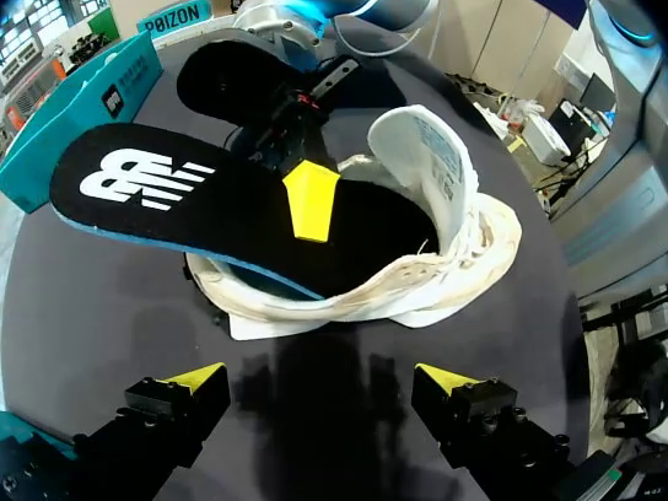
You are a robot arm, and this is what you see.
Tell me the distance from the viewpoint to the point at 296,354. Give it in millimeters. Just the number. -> 200
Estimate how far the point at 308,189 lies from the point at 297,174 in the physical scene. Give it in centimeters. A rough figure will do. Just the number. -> 1
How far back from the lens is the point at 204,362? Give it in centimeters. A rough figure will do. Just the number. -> 19
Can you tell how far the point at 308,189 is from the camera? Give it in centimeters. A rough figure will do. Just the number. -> 13
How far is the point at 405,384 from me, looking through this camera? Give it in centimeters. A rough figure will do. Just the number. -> 19
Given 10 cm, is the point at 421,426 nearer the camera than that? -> nope
